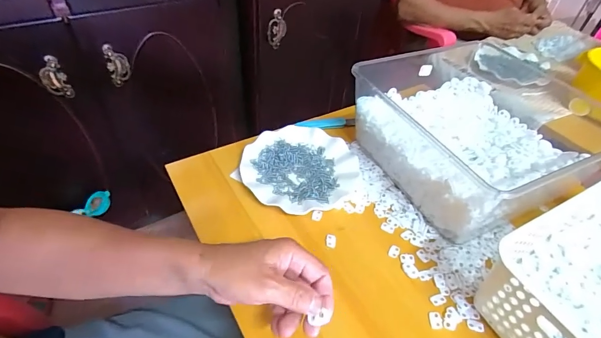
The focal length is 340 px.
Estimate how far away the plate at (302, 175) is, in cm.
54.5
